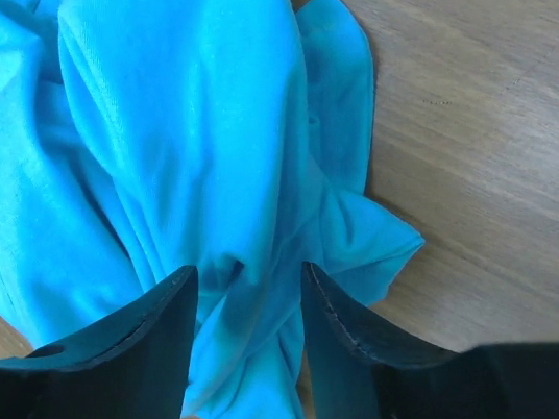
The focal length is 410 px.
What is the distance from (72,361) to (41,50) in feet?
0.47

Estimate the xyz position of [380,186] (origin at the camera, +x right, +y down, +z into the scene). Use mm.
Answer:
(42, -10, 173)

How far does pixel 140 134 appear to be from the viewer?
13.7 centimetres

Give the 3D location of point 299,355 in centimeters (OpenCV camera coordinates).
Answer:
(1.0, 7.0, 19.5)

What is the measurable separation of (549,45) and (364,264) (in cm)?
9.8

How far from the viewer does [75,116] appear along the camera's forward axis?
0.14 metres

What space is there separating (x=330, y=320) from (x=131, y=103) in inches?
3.72

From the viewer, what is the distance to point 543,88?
14.7 centimetres

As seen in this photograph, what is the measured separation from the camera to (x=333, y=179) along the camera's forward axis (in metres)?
0.16

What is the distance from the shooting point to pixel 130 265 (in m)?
0.16

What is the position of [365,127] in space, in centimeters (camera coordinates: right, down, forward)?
(3.4, -3.2, 16.6)

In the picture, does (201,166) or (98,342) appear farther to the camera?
(201,166)

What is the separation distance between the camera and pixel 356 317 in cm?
9.4

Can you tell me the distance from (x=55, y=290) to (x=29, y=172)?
46 millimetres

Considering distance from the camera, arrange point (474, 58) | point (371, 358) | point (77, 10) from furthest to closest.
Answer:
point (474, 58) → point (77, 10) → point (371, 358)

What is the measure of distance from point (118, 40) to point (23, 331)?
12.6 centimetres

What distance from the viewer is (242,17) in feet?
0.44

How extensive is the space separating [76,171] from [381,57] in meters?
0.12

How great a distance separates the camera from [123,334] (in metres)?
0.08

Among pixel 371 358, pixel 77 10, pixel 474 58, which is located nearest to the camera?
pixel 371 358

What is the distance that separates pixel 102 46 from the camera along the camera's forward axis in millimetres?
130

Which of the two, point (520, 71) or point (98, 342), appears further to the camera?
point (520, 71)
